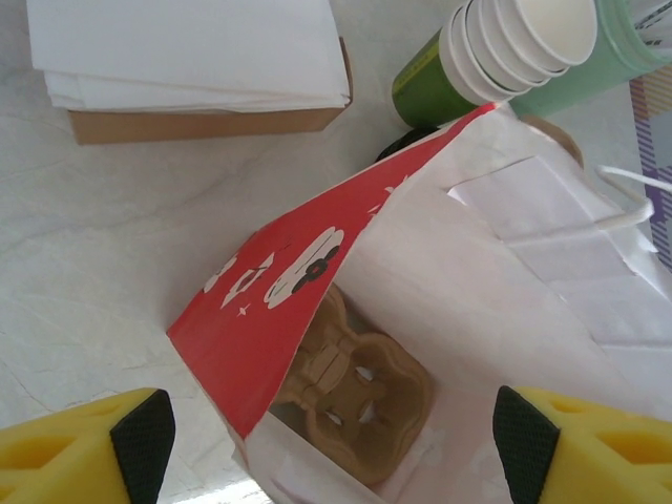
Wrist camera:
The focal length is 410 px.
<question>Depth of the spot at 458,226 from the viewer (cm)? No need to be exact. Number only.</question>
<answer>19</answer>
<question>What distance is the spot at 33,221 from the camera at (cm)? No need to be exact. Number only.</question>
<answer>28</answer>
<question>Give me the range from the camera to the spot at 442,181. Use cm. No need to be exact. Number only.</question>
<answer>16</answer>
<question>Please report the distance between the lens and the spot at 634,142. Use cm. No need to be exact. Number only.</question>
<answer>63</answer>
